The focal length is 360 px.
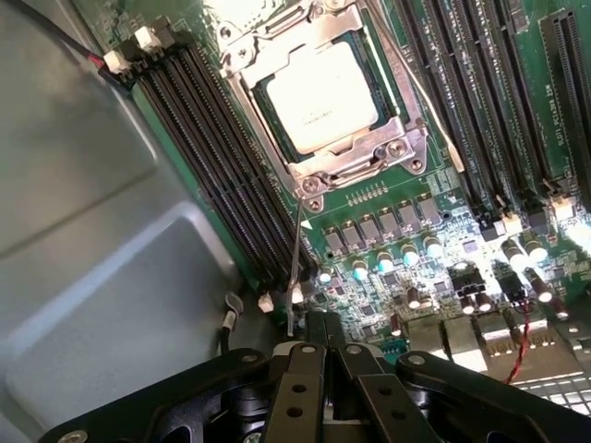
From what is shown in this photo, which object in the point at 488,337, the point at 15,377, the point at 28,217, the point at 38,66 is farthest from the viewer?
the point at 488,337

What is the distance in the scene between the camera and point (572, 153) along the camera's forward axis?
0.16m

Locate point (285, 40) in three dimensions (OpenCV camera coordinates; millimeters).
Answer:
(-4, -82, 160)

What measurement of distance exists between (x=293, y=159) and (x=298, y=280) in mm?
69

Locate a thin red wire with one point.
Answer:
(522, 347)

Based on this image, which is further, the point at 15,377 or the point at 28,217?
the point at 28,217

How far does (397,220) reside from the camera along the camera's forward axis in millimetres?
191

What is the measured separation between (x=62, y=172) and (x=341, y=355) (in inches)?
5.01

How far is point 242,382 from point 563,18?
17.0 cm

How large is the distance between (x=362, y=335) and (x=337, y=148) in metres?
0.12

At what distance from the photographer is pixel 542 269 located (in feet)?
0.62

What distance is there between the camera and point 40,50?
153 millimetres

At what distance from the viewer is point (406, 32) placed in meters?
0.15

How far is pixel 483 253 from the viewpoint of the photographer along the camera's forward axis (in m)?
0.19

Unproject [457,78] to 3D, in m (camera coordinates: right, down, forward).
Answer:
(0.070, -0.064, 0.156)

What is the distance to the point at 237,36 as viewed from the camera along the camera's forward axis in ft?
0.55

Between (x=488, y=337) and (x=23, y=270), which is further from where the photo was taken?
(x=488, y=337)

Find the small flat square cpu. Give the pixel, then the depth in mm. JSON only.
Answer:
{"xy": [324, 97], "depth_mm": 166}

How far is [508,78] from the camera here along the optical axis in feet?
0.50

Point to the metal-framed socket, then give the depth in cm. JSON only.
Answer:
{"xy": [319, 173], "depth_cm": 18.6}

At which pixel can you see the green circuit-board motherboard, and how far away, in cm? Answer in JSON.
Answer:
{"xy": [442, 208], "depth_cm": 18.6}
